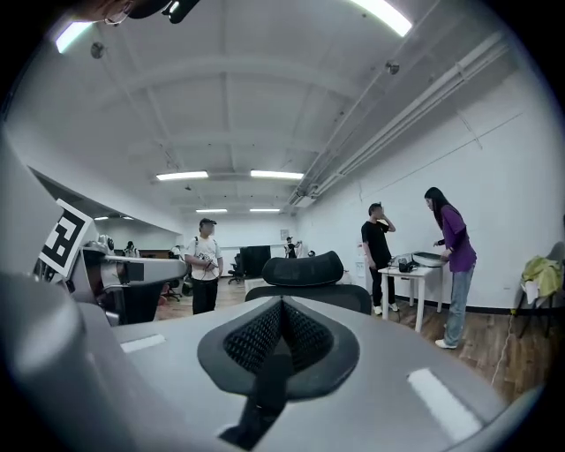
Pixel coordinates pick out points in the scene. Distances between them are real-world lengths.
d(pixel (225, 298), pixel (369, 282)): 11.6 ft
front-most of pixel (369, 282), pixel (264, 232): pixel (369, 282)
farther of pixel (265, 259) and pixel (225, 298): pixel (225, 298)
measured depth of pixel (342, 131): 8.6 ft
sensor-to-pixel (166, 188) distance: 13.1 ft
pixel (271, 203) distance from viewpoint: 19.9 ft
